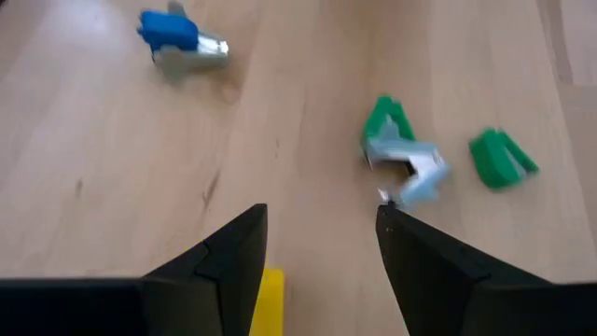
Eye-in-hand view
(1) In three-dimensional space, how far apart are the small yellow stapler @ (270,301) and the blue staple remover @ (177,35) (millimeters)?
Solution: roughly 180mm
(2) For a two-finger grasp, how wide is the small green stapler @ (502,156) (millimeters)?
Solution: roughly 37mm
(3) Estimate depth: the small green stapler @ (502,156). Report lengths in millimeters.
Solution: roughly 187mm
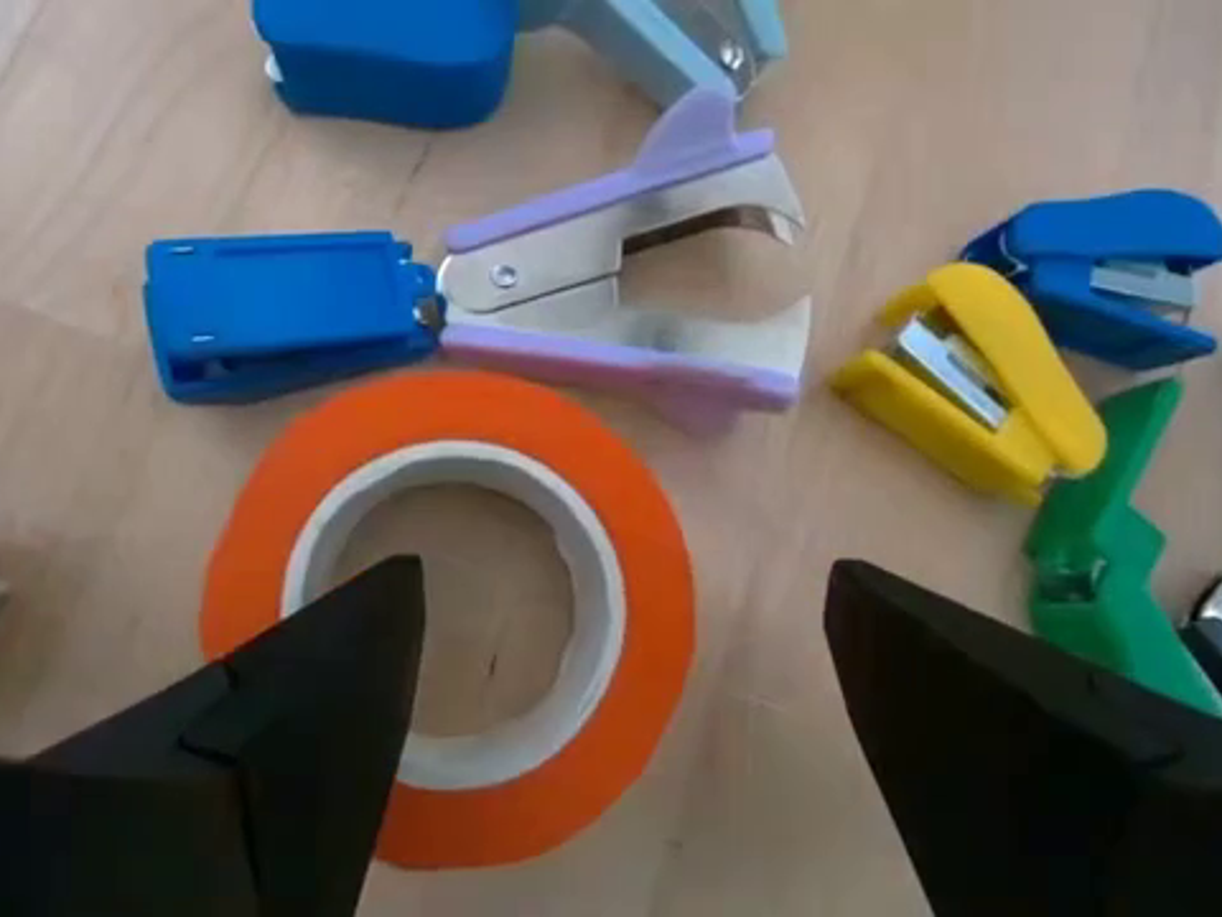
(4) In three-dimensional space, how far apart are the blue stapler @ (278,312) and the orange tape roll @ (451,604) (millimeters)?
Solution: roughly 50mm
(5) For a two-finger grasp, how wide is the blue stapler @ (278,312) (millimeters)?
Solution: roughly 23mm
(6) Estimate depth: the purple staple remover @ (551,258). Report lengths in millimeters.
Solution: roughly 125mm
